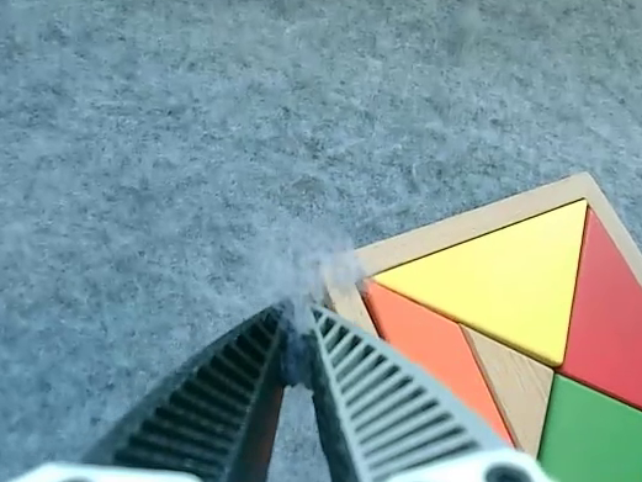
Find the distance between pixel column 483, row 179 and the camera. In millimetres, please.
205
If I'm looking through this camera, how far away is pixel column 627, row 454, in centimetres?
16.6
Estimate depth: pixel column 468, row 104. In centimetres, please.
21.8
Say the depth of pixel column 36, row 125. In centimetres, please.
17.6
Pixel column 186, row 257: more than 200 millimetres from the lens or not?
nope
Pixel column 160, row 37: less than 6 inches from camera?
nope
